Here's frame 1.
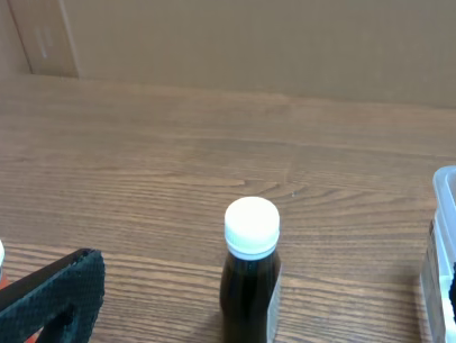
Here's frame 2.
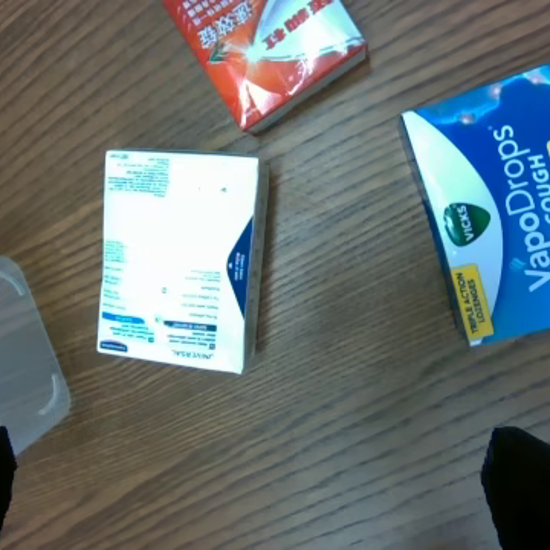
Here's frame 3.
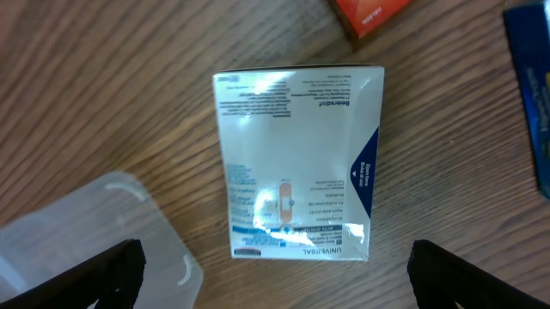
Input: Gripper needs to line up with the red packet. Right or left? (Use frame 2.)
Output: Right.
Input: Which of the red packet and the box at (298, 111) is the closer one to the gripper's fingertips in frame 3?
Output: The box.
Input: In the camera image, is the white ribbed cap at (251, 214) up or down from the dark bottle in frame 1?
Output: Up.
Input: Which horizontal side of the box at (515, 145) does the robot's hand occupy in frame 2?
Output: Left.
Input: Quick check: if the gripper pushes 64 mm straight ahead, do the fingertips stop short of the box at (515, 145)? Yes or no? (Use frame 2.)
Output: Yes.
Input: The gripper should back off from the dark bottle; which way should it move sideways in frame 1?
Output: Right.
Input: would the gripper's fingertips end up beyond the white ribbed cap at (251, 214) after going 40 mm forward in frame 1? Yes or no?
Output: No.
